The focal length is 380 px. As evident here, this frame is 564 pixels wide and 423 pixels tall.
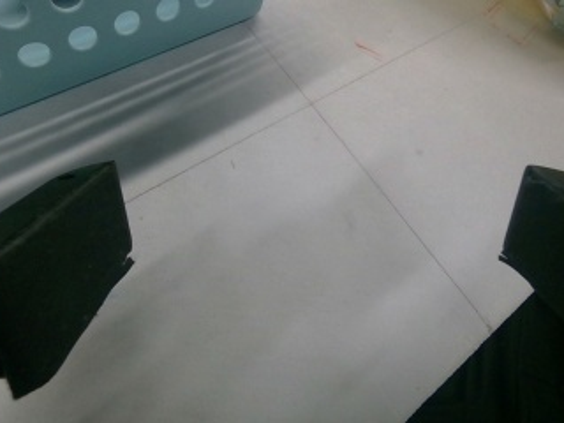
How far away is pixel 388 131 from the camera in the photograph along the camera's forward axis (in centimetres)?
15.4

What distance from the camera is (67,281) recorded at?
6.8cm

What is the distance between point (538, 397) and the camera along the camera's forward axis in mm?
124

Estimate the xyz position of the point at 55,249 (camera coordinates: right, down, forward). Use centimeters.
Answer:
(-3.8, 0.6, 6.4)

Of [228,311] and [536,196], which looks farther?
[228,311]

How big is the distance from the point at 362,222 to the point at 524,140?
0.295 feet

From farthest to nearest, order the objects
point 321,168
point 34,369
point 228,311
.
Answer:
point 321,168, point 228,311, point 34,369

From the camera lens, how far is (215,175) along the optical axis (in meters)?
0.13

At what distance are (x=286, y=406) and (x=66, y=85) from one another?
12.9cm

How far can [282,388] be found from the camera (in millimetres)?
113

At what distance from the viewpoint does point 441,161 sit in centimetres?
15.3

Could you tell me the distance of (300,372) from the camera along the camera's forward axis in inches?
4.54

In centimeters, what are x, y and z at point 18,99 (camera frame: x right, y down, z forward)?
(-8.7, -3.7, 12.6)

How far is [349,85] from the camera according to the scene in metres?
0.16

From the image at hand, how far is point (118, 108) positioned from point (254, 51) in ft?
0.19

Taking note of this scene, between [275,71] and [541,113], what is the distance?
124mm

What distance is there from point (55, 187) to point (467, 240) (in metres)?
0.13

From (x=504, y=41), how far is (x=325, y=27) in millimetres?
93

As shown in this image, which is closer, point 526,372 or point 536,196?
point 536,196

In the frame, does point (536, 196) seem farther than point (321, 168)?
No

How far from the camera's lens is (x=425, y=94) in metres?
0.16

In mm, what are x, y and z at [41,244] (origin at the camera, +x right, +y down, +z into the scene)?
(-38, 5, 61)

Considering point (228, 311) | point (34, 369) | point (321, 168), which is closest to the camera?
point (34, 369)
